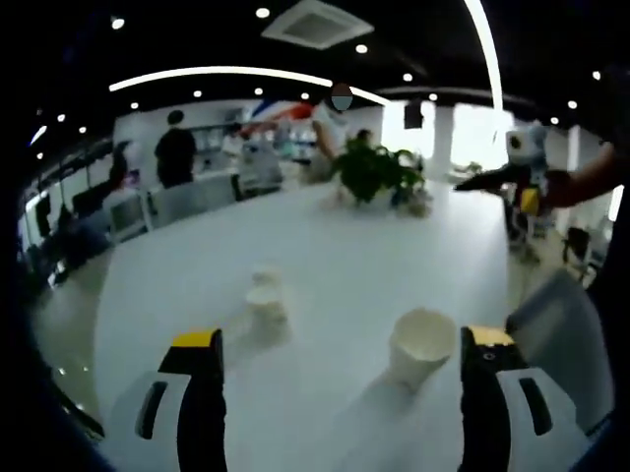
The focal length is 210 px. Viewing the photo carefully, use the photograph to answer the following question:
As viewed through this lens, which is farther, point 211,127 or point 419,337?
point 211,127

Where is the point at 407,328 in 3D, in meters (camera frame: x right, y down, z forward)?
(0.076, 0.095, 0.205)

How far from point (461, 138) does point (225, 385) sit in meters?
5.57

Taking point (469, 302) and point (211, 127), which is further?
point (211, 127)

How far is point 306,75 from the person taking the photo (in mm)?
3142

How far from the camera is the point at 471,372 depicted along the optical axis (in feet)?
0.21

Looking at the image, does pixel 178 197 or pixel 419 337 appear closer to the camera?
pixel 419 337

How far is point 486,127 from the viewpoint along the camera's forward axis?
11.144 ft

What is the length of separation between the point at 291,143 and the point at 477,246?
187.97 inches

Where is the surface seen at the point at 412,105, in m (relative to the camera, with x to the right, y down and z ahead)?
(0.846, -1.524, 1.866)

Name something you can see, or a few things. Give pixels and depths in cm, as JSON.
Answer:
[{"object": "white desk", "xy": [325, 246], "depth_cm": 59.9}, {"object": "potted plant", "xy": [374, 172], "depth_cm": 76.0}]

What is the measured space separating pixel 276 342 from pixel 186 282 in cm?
30.5

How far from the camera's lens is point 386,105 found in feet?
16.04

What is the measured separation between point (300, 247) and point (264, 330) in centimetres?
32.6

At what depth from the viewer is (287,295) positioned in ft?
1.33

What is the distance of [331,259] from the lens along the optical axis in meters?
0.53

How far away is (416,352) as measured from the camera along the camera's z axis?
0.18 m

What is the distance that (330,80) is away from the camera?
3.65 meters
